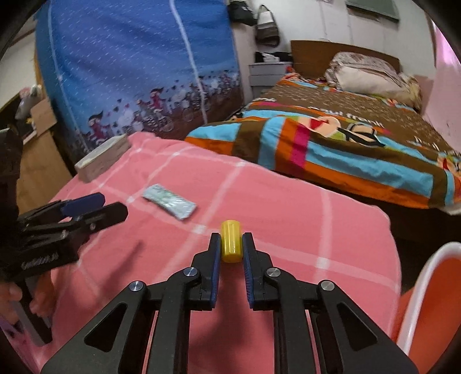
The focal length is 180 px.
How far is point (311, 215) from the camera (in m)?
0.15
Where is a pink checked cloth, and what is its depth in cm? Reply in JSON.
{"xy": [288, 230], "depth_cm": 13.7}
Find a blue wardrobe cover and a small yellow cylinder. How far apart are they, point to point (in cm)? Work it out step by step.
Blue wardrobe cover: pixel (130, 72), depth: about 61.0 cm
Small yellow cylinder: pixel (230, 244), depth: about 11.3 cm
Difference in the image plane: about 77.3 cm
Depth difference = 61.0 - 11.3 = 49.7 cm
Distance = sqrt(difference in the image plane^2 + depth difference^2) = sqrt(77.3^2 + 49.7^2) = 91.9 cm
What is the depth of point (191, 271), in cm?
7.7
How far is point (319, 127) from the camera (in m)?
0.43
